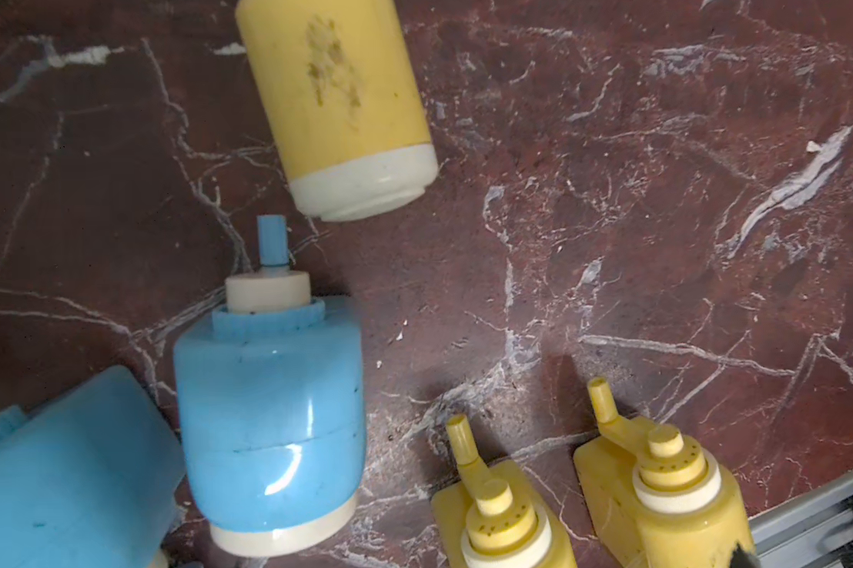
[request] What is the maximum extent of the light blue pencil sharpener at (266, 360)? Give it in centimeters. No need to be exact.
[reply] around 12 centimetres
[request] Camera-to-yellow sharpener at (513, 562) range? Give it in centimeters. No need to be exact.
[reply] around 18 centimetres
